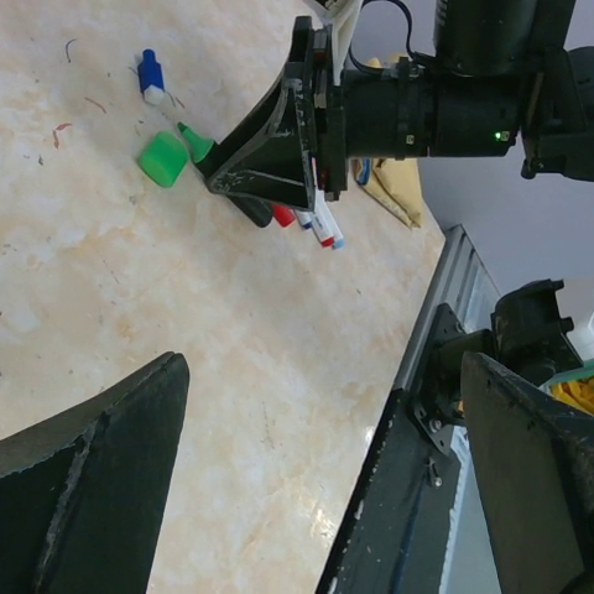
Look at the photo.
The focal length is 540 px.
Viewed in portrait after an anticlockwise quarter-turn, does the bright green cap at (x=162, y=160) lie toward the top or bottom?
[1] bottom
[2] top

1

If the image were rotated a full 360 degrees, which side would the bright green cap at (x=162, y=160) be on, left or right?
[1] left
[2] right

1

